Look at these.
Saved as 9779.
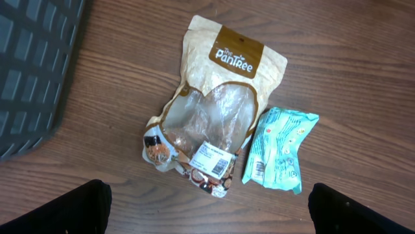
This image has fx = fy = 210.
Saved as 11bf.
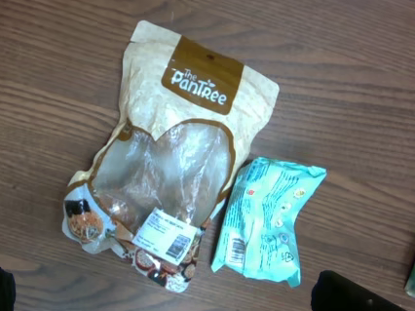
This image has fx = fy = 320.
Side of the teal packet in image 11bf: right.
